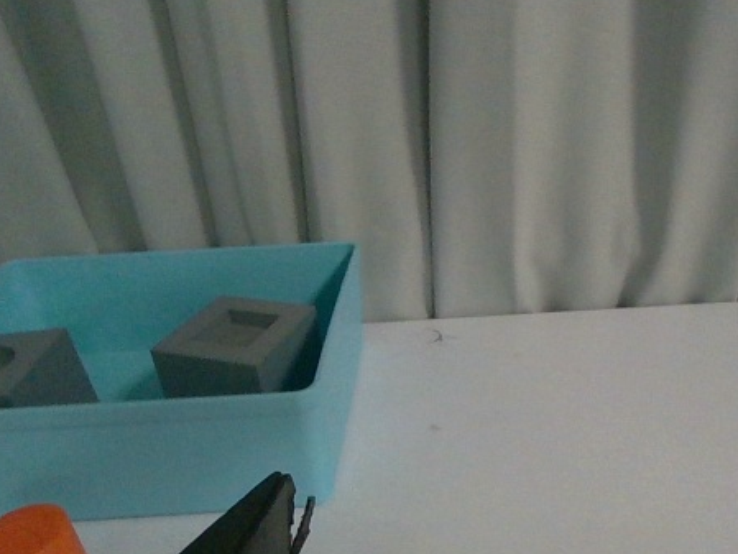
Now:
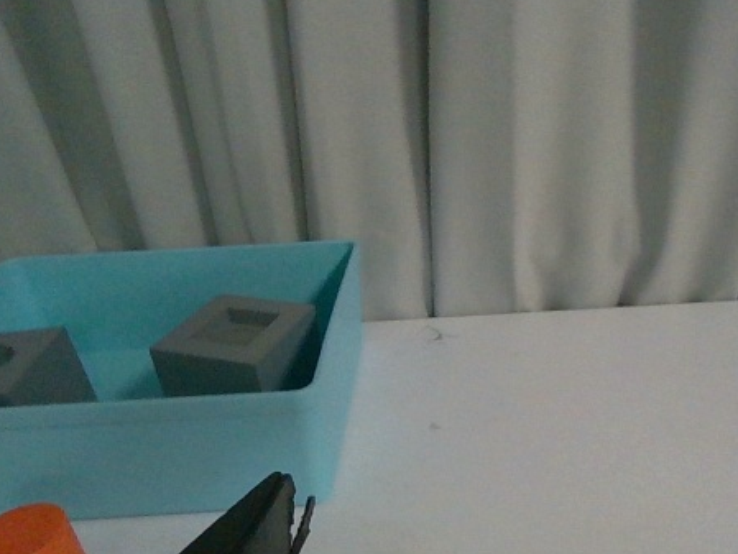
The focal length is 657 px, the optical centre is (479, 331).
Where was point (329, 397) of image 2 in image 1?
[330, 398]
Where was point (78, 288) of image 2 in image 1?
[79, 289]
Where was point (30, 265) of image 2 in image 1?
[31, 266]
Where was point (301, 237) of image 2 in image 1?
[302, 238]
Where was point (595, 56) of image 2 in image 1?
[595, 58]
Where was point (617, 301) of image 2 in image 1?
[617, 302]
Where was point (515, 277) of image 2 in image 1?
[515, 278]
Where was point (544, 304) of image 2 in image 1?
[545, 306]
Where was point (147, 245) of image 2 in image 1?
[147, 247]
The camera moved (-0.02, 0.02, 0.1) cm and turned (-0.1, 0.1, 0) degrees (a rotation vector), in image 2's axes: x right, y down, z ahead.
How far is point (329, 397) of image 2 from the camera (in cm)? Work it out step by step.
In image 1: (330, 398)
Lens distortion: small
With the camera's turn undone = (330, 398) rotated by (0.1, -0.1, 0) degrees = (329, 397)
Disparity in x = 329 - 329 = 0 px, too small to triangulate
Depth by eye ~ 45.7 cm
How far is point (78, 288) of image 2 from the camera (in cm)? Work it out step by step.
In image 1: (79, 289)
Lens distortion: small
With the camera's turn undone = (79, 289) rotated by (0.1, -0.1, 0) degrees = (77, 288)
Disparity in x = 77 - 78 = -1 px, too small to triangulate
Depth by eye ~ 60.9 cm
